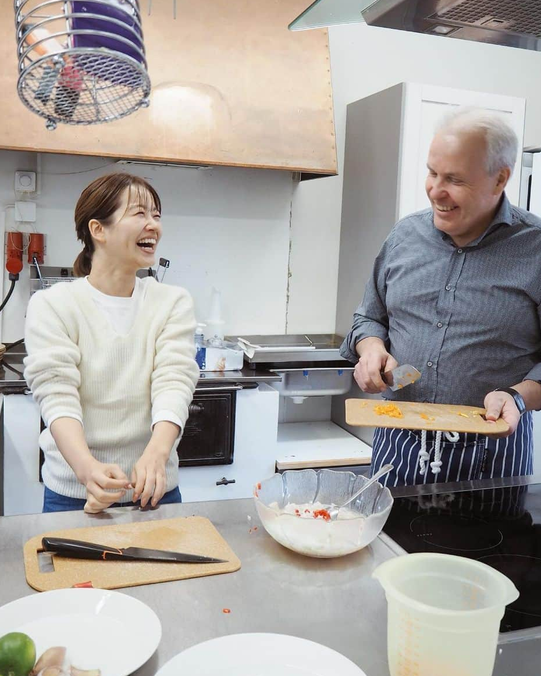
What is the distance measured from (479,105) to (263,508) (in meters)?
2.46

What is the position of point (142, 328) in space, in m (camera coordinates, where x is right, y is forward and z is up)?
(-0.30, 1.61, 0.02)

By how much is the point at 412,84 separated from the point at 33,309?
1976mm

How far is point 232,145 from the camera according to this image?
2728mm

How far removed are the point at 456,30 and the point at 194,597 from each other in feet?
3.45

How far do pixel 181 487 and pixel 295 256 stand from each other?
4.28ft

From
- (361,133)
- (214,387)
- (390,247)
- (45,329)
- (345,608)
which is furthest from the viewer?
(361,133)

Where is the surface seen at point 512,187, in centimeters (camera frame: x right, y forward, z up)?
(107, 303, 66)

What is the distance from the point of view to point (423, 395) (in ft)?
5.69

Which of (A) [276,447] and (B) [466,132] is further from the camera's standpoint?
(A) [276,447]

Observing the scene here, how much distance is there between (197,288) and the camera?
3.25 m

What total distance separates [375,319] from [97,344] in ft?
2.60

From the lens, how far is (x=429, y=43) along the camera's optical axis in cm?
350

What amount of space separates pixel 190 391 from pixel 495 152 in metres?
0.90

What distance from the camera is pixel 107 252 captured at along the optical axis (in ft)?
5.36

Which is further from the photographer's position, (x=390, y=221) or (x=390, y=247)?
(x=390, y=221)

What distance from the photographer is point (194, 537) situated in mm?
1147

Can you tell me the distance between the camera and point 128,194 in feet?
5.40

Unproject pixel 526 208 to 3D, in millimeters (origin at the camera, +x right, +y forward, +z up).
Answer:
(1160, 3117, 587)

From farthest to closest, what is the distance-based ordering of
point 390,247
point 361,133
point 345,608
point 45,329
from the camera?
1. point 361,133
2. point 390,247
3. point 45,329
4. point 345,608

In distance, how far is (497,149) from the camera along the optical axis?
5.24ft

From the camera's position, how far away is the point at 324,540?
1.08m

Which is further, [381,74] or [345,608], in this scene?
[381,74]
